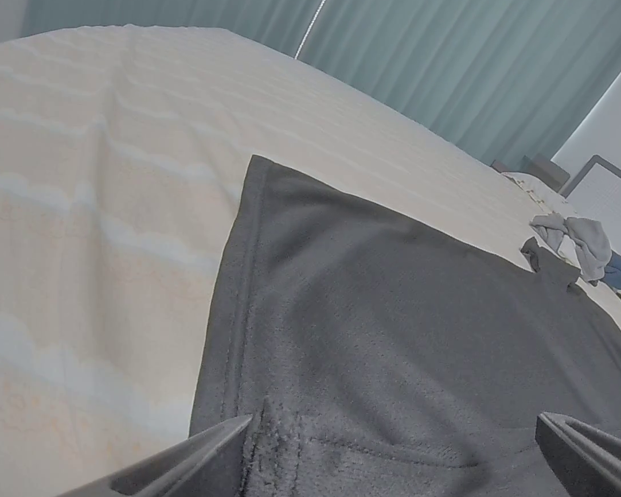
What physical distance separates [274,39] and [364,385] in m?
1.566

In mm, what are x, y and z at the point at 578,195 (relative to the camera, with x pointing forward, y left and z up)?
(1256, -1508, 352)

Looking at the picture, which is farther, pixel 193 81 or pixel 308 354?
pixel 193 81

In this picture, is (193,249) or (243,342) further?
(193,249)

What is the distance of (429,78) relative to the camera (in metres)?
1.341

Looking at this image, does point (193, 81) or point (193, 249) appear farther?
point (193, 81)

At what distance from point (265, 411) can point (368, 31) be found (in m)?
1.598

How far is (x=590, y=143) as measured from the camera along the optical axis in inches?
50.82

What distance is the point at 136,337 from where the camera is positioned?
11.1cm

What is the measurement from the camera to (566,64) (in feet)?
3.821

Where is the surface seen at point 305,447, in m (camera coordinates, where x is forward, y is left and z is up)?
(0.093, 0.005, -0.069)

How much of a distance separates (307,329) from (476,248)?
0.252 m

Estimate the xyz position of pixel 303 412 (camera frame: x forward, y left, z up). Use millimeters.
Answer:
(105, 5, -62)

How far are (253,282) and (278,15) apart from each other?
1.531 meters

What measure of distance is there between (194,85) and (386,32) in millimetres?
1286

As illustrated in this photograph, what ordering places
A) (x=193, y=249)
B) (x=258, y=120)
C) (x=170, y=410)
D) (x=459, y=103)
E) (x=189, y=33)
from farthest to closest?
(x=459, y=103)
(x=189, y=33)
(x=258, y=120)
(x=193, y=249)
(x=170, y=410)

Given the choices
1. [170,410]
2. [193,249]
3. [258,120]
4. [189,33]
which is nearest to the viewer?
[170,410]

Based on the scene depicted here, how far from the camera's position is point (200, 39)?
2.259ft

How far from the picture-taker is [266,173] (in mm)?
222

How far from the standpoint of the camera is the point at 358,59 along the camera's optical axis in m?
1.317

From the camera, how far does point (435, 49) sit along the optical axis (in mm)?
1255

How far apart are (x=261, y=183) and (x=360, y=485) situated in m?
0.189

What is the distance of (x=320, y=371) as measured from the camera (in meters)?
0.122
